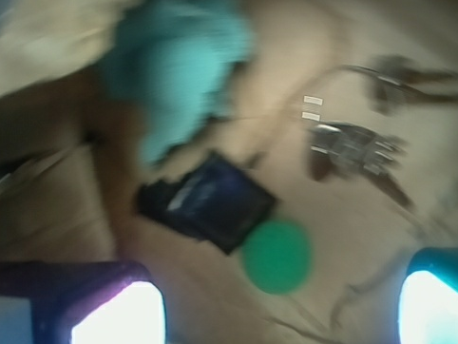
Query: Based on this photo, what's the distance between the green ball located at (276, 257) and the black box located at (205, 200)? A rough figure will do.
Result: roughly 5 centimeters
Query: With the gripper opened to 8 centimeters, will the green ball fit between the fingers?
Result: yes
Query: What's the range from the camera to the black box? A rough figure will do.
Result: Looks like 17 centimeters.
